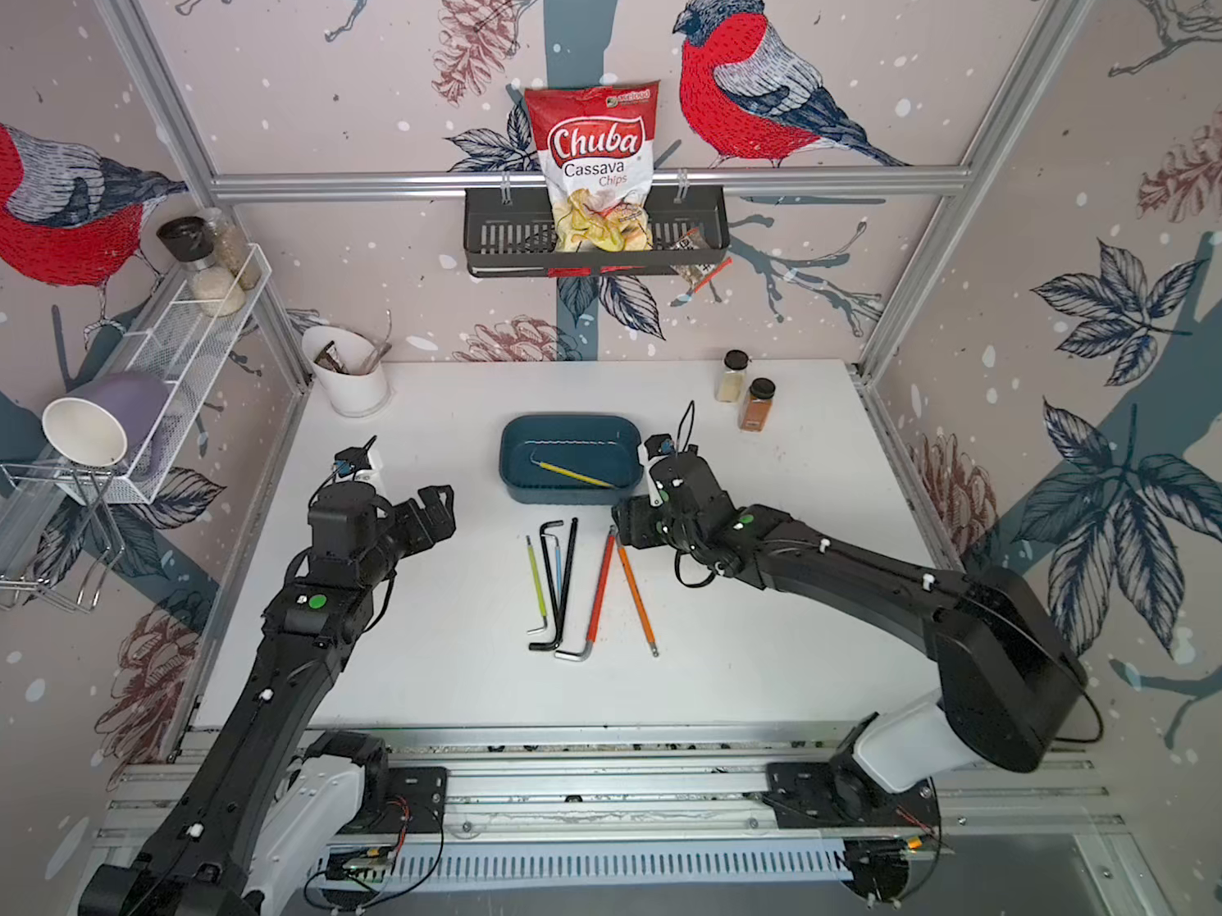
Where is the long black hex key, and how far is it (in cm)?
(574, 523), 100.5 cm
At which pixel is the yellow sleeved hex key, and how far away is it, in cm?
(531, 451), 109.2 cm
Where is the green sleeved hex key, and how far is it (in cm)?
(535, 576), 94.6 cm
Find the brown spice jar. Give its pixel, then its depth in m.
(754, 417), 1.101 m
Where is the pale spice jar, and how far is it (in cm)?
(731, 388), 115.9 cm
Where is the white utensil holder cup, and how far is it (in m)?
(355, 384), 1.122 m
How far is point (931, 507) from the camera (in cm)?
107.7
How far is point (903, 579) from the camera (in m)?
0.508
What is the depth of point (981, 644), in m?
0.436
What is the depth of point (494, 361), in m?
1.269
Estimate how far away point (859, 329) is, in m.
1.234
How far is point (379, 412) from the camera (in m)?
1.159
